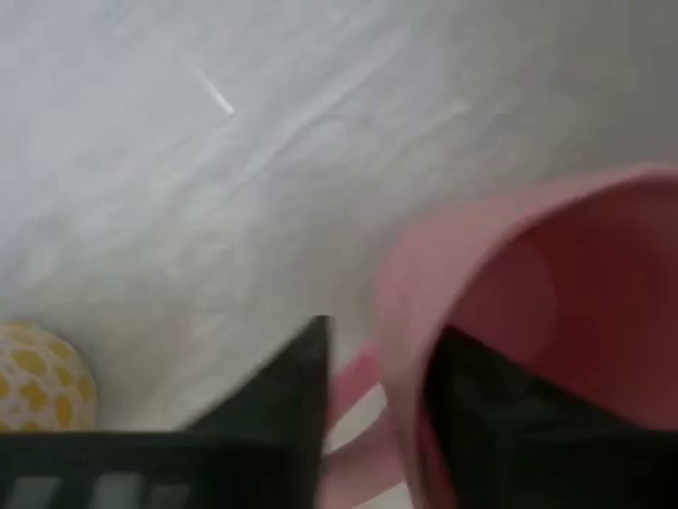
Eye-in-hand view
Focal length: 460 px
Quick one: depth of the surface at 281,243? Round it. Approximately 17 centimetres.
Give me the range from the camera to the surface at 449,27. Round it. Approximately 17 centimetres.
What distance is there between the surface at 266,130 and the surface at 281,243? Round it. Approximately 4 centimetres.
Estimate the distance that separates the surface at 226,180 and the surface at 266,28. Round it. Approximately 5 centimetres.
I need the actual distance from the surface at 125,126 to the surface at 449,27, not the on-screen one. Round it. Approximately 12 centimetres.
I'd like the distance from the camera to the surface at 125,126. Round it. Approximately 16 centimetres.
